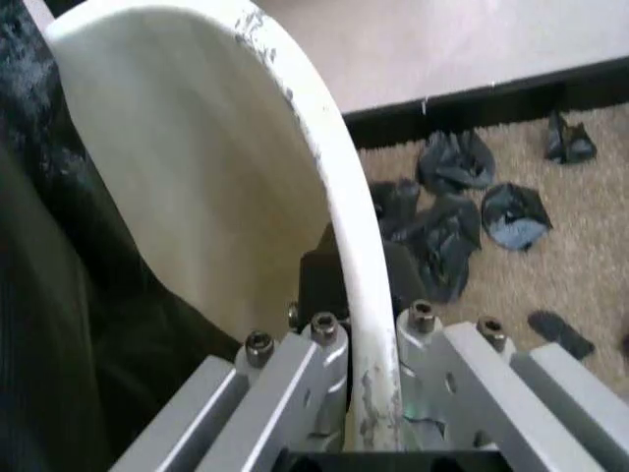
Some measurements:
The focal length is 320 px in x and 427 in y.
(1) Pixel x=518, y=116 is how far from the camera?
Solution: about 38.5 centimeters
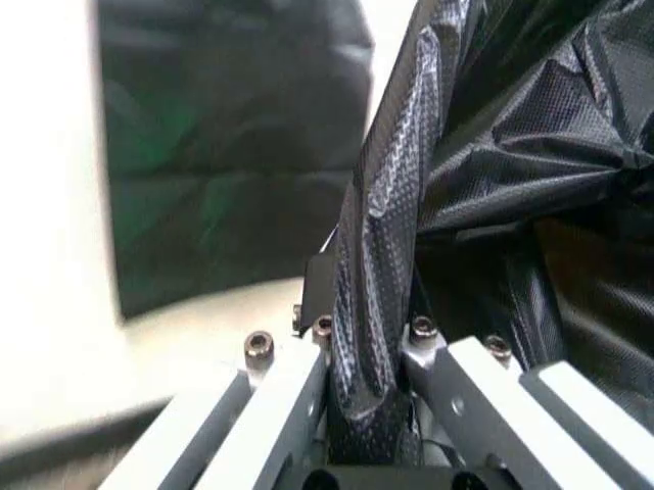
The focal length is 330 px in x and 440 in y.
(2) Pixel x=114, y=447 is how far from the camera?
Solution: about 46.1 centimeters
